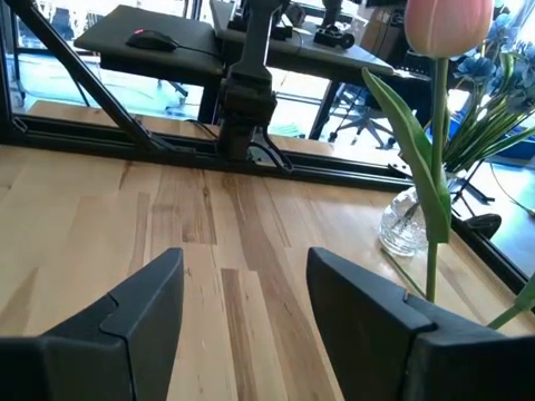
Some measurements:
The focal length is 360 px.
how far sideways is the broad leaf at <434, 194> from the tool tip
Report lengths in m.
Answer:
About 0.098 metres right.
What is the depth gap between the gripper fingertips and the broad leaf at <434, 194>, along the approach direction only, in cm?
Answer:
The broad leaf at <434, 194>: 7.5 centimetres.
